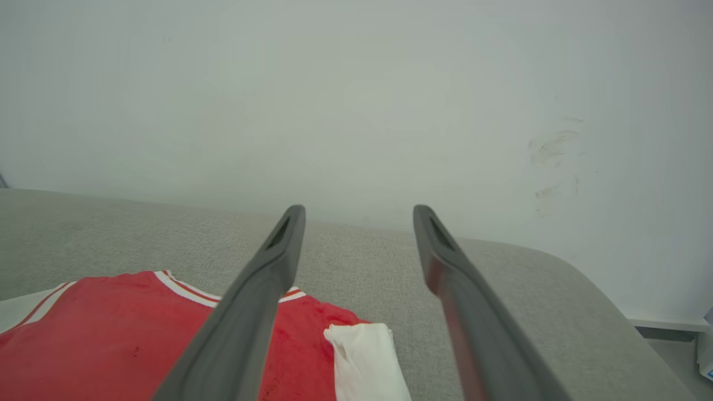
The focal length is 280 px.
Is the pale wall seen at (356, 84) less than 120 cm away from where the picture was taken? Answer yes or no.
yes
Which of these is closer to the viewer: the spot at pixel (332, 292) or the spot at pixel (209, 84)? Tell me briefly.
The spot at pixel (332, 292), it seems.
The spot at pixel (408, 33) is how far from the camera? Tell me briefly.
Close to 45.3 cm.
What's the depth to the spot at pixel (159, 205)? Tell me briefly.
Somewhere near 43.9 cm.
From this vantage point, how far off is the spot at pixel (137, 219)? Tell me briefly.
Roughly 38.7 cm from the viewpoint.
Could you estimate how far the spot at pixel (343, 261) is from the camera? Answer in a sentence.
The camera is 32.7 cm from the spot at pixel (343, 261).
